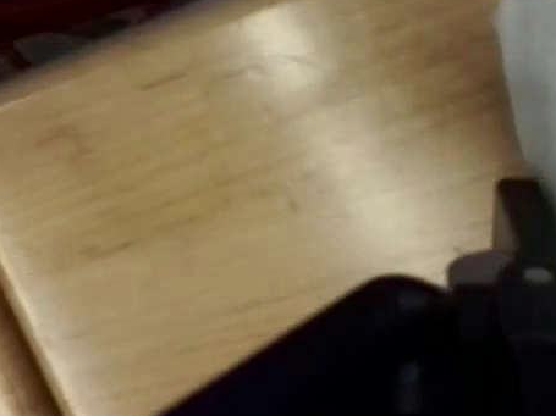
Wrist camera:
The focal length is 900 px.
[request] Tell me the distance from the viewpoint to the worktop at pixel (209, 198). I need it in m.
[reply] Around 0.220 meters.
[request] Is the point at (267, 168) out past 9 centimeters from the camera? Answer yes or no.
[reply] Yes.
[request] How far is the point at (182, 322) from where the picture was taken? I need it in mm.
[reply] Around 232 millimeters.
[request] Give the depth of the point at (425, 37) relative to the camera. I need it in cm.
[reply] Around 19.5 centimeters.
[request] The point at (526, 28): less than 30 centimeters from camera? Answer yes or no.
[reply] Yes.
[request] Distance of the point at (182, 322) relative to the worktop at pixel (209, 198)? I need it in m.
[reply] Around 0.034 meters.
